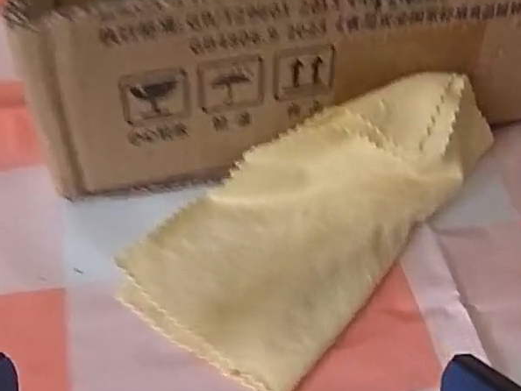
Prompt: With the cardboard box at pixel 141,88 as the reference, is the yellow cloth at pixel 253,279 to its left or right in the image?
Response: right

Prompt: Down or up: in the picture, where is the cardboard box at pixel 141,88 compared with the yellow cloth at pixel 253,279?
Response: up

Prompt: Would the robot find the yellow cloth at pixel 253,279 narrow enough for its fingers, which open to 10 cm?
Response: yep

